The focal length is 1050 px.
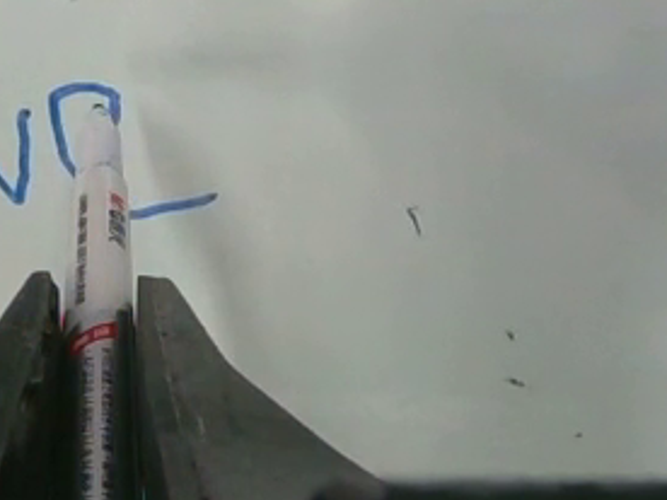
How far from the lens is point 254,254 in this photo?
249 mm

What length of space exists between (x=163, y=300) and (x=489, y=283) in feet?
0.398

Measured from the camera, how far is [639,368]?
24.9 centimetres

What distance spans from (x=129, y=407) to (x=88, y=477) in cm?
1.4

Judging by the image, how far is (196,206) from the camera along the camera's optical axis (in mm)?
243

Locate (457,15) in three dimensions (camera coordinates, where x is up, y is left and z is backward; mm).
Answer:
(46, -23, -209)

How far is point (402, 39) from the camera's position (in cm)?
21.3

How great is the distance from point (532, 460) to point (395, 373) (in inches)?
1.53

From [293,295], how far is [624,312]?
0.071m

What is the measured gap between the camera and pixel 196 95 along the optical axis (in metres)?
0.227

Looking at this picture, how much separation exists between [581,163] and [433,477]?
0.095m

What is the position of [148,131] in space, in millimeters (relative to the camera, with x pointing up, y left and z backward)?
(27, 42, -234)

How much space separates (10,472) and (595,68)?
0.526 ft

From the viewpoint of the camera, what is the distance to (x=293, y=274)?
0.819ft

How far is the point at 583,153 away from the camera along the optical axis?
22.2 cm

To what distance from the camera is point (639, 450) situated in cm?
26.2

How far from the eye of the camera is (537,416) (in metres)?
0.261

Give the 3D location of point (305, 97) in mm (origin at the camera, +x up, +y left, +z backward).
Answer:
(32, 7, -223)
